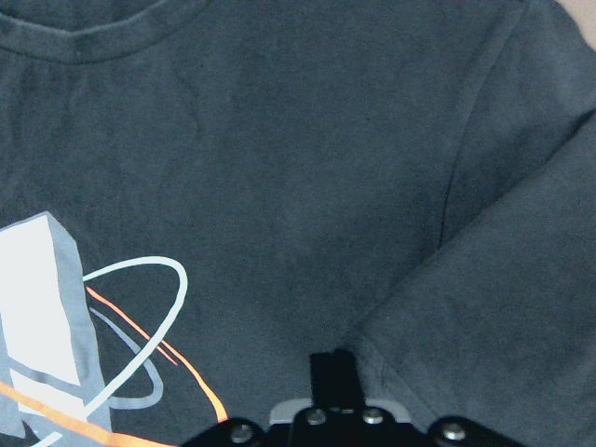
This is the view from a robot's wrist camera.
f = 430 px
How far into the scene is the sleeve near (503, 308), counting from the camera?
163 mm
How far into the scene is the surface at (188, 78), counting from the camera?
207 mm
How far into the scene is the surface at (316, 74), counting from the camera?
200 mm
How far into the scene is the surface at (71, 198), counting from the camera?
211 mm
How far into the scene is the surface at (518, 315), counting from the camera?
163 mm
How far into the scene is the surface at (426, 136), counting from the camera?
192 mm
